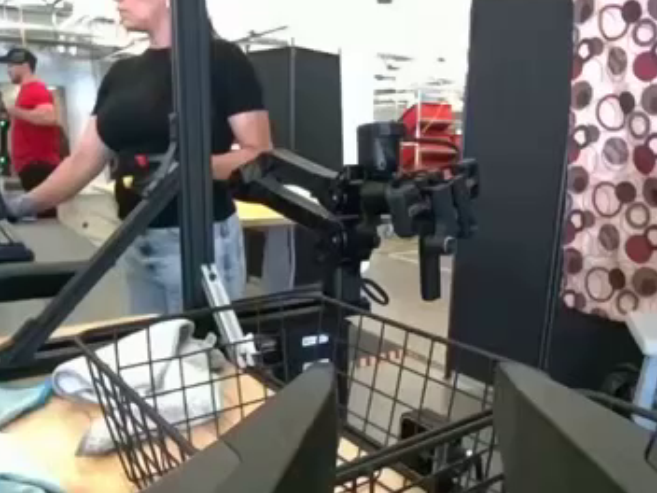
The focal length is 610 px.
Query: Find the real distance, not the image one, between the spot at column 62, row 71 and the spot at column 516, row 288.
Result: Around 3.70 m, point to point.
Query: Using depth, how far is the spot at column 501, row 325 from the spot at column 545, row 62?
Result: It's about 1.08 m.
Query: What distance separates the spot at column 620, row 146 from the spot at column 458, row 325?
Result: About 1.18 m.
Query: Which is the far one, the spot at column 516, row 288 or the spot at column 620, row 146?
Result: That would be the spot at column 516, row 288.
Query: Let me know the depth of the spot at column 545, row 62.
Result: I'd estimate 2.26 m.
